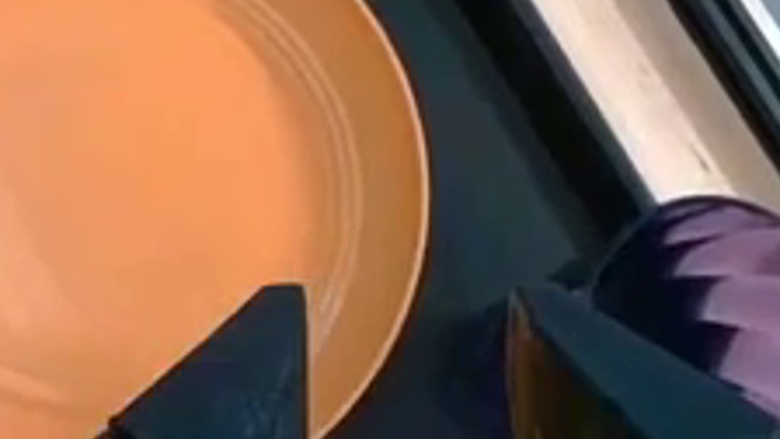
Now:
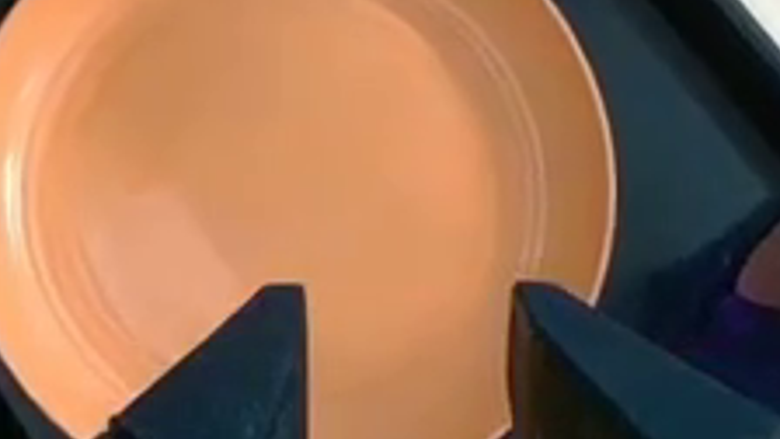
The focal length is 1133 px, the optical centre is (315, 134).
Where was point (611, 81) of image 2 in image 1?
[437, 125]
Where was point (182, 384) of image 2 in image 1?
on the gripper
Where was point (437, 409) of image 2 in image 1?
hidden
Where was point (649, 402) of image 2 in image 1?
on the gripper
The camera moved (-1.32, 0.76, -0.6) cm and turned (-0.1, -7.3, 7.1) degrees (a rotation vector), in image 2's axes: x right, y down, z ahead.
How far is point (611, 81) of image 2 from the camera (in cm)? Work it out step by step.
Same point in image 1: (437, 125)
Lens distortion: small
Without the rotation = (437, 125) rotated by (0.1, 7.3, -7.1) degrees = (583, 98)
Shift in x = 583 − 611 = -28 px
Pixels from centre = 583 − 315 = 268 px
Depth = (focal length × move right − pixels from centre × move ahead) ÷ shift = (1133 × (-1.32) − 268 × (-0.6)) ÷ (-28) = (-1495.56 − (-160.8)) ÷ (-28) = -1334.76 ÷ (-28) = 47.7 cm
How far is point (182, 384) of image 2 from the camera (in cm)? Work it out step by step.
Same point in image 1: it moves with the camera, so can't triangulate
Depth ≈ 8.0 cm
